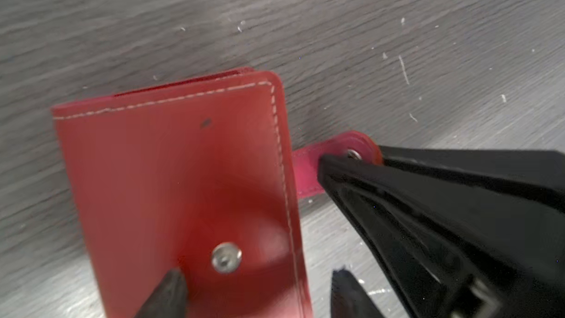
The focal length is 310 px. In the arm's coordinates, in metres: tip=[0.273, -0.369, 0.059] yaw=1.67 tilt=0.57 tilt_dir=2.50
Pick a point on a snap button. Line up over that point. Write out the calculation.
Snap button: pixel (227, 258)
Going straight down, the gripper lands at: (249, 295)
Offset right in the picture ≈ -0.007 m
Offset up in the picture ≈ 0.012 m
Picture right, in the arm's axes = (cos(yaw), sin(yaw)) = (cos(1.67), sin(1.67)) = (-0.099, 0.995)
Picture up, in the arm's axes = (-sin(yaw), cos(yaw)) = (-0.995, -0.099)
Move = offset right × picture right + offset up × picture up = -0.007 × (-0.099, 0.995) + 0.012 × (-0.995, -0.099) = (-0.011, -0.008) m
Target = tip + move = (0.273, -0.369) + (-0.011, -0.008) = (0.262, -0.377) m
Length of the move = √((-0.011)² + (-0.008)²) = 0.014 m
Lined up to begin with (within 0.02 m)? 0.014 < 0.02, so yes
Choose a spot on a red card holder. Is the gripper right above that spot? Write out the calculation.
Red card holder: pixel (166, 174)
Going straight down, the gripper lands at: (249, 295)
Offset right in the picture ≈ -0.024 m
Offset up in the picture ≈ 0.036 m
Picture right, in the arm's axes = (cos(yaw), sin(yaw)) = (cos(1.67), sin(1.67)) = (-0.099, 0.995)
Picture up, in the arm's axes = (-sin(yaw), cos(yaw)) = (-0.995, -0.099)
Move = offset right × picture right + offset up × picture up = -0.024 × (-0.099, 0.995) + 0.036 × (-0.995, -0.099) = (-0.033, -0.027) m
Target = tip + move = (0.273, -0.369) + (-0.033, -0.027) = (0.240, -0.396) m
Length of the move = √((-0.033)² + (-0.027)²) = 0.043 m
Lined up (within 0.02 m)? 0.043 ≥ 0.02, so no
